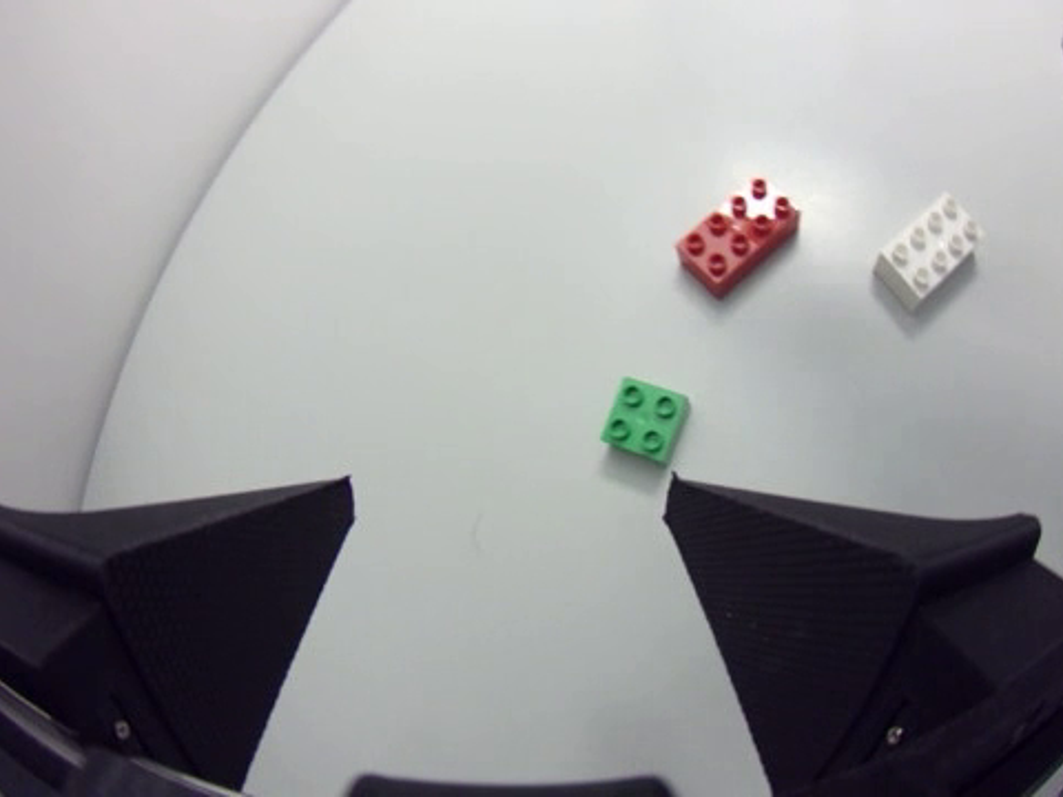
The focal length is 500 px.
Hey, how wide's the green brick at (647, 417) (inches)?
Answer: 1.3 in
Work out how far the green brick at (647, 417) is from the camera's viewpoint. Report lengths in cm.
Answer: 21.5 cm
